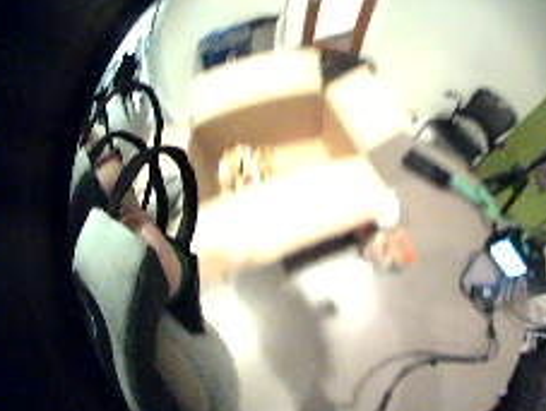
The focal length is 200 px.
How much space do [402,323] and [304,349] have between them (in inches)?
7.91

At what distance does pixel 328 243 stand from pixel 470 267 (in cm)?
36.3

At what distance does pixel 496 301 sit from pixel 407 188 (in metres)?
0.395

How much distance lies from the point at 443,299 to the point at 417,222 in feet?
0.670

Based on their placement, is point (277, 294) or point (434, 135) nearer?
point (277, 294)

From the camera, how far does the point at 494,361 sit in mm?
151

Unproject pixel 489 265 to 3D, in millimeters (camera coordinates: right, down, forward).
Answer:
(515, 170, 258)

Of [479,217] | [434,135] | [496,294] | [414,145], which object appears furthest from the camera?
[434,135]

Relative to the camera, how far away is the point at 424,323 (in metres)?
0.269

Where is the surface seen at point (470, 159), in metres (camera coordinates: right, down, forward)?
(1.152, -0.312, 0.738)

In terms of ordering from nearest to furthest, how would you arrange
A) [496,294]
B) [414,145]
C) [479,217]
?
[496,294] → [479,217] → [414,145]

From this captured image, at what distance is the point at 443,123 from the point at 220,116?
1.413 meters

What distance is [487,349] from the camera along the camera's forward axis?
176 millimetres

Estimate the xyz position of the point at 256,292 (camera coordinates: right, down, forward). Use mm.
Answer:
(-42, 148, 342)

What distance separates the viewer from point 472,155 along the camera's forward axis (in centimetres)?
74.1

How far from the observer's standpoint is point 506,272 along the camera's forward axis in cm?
21.5

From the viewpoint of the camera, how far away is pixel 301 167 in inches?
17.85

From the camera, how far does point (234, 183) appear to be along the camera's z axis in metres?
0.459

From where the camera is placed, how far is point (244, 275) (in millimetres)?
355

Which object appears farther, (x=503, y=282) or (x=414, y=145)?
(x=414, y=145)

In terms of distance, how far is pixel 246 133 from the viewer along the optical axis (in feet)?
1.479

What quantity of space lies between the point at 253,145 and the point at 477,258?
0.645 metres
